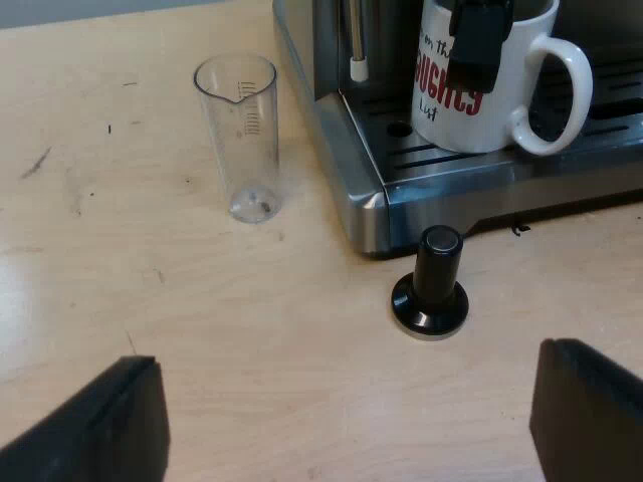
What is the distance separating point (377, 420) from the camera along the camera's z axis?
345 millimetres

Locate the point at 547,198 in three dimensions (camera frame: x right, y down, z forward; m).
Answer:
(0.150, -0.040, 0.423)

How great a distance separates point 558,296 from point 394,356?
121 millimetres

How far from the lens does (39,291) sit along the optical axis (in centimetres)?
40.6

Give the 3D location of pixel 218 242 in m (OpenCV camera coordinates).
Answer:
(-0.079, -0.010, 0.436)

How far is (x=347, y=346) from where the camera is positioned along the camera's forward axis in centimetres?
37.8

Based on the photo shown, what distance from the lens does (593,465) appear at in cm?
9.8

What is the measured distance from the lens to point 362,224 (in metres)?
0.399

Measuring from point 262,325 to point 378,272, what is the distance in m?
0.088

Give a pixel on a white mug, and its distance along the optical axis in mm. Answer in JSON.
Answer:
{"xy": [510, 98], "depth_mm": 383}

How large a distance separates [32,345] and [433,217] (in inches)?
10.47

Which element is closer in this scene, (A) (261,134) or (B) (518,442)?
(B) (518,442)

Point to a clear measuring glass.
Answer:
(239, 136)

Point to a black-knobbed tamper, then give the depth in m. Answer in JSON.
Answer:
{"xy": [430, 296], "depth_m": 0.369}

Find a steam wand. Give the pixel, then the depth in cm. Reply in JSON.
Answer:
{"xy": [357, 45], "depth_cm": 41.3}

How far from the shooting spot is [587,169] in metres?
0.417

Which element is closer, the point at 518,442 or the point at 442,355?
the point at 518,442

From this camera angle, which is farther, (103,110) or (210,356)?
(103,110)

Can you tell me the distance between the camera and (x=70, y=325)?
388 mm

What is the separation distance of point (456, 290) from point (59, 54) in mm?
458

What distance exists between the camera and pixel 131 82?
569mm
